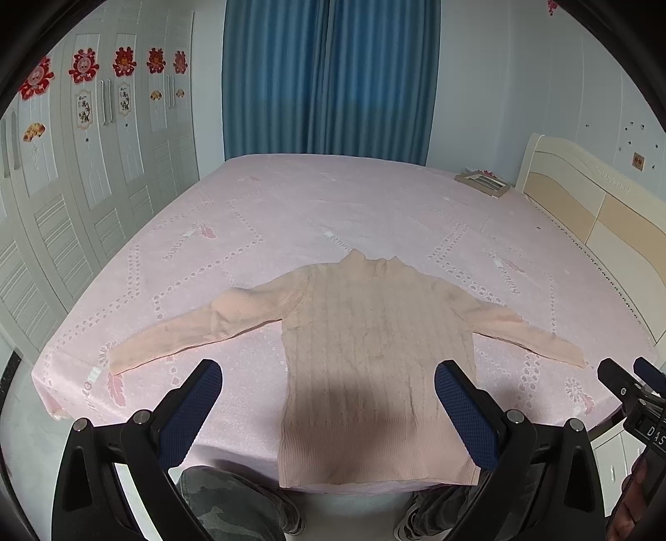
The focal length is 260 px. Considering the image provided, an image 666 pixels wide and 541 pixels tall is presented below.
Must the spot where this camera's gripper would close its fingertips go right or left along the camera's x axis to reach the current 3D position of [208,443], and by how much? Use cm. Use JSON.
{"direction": "left", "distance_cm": 17.5}

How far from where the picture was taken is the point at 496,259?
723 mm

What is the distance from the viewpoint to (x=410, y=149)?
2.009 m

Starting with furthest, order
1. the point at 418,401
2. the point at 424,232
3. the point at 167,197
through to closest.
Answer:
1. the point at 167,197
2. the point at 424,232
3. the point at 418,401

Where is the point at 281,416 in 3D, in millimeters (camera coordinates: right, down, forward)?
(-71, 190, 339)

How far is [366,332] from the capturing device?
1.515ft

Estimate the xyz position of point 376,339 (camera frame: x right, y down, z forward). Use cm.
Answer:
(8.4, 9.4, 45.0)

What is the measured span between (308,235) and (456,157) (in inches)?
83.34

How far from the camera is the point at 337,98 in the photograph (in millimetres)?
1742

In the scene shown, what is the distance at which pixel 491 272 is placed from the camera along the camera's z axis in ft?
2.179

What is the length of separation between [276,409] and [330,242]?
48.8 cm

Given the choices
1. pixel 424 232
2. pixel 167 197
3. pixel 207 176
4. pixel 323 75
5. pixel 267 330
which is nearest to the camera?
pixel 267 330

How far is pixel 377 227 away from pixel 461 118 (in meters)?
2.002

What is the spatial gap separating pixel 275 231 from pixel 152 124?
178.1 centimetres

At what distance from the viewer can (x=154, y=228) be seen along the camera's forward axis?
2.530ft

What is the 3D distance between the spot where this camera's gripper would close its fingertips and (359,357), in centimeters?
30.4

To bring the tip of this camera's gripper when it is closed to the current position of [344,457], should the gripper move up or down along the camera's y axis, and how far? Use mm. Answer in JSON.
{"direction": "down", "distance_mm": 198}

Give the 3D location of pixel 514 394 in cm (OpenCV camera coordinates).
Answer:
(35.0, 20.3, 36.1)

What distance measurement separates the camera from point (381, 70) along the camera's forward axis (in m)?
1.556

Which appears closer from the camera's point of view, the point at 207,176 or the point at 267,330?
the point at 267,330

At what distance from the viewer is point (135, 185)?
1.393 m

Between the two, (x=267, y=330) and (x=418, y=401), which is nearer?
(x=418, y=401)

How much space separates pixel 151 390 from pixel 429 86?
2.580 m

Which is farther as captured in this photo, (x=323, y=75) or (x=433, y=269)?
(x=323, y=75)

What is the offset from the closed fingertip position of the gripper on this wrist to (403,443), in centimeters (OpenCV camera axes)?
(10.6, 18.8, 17.7)

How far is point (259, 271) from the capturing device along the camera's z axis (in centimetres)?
60.4

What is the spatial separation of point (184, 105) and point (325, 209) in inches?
84.89
